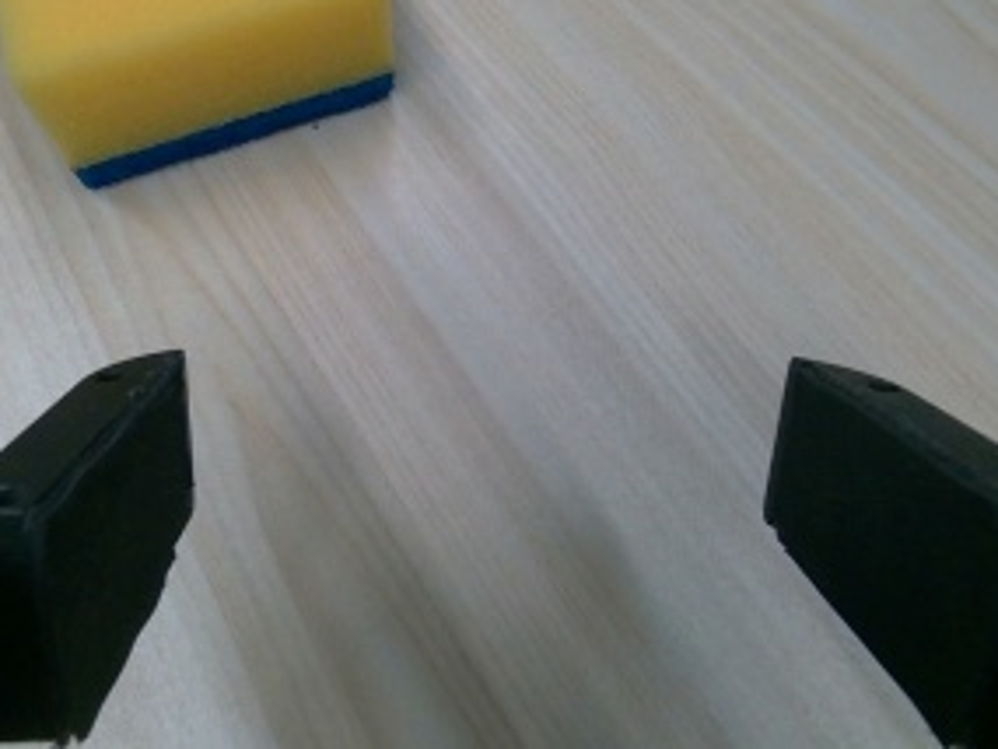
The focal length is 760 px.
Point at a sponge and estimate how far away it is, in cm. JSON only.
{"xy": [197, 26], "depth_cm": 13.3}
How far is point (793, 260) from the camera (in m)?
0.15
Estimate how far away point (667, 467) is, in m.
0.14
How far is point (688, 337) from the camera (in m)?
0.14
